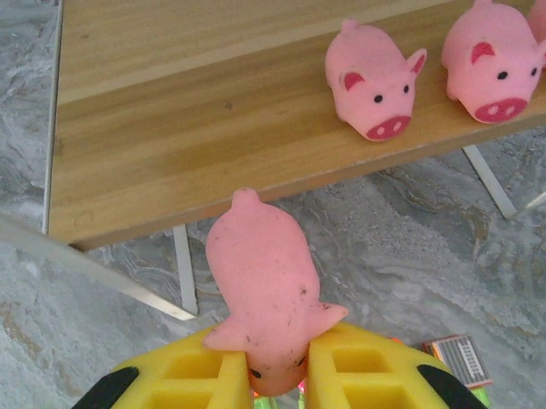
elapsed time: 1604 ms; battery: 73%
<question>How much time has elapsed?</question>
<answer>The elapsed time is 1604 ms.</answer>
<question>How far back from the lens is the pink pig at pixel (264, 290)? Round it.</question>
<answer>7 cm</answer>
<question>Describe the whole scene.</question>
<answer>A yellow gripper holds a pink toy pig in front of a wooden board with pale metal supports. More pink toy pigs stand on the board, towards the right. Below is a grey marbled floor, with a few small colourful items partly visible near the gripper.</answer>
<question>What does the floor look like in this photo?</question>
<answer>The floor is grey with a swirling, marble-like pattern.</answer>
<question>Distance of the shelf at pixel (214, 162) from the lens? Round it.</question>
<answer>14 cm</answer>
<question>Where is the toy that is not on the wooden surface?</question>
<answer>Between the yellow gripper fingers</answer>
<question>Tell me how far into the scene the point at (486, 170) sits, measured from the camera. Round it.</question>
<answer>30 cm</answer>
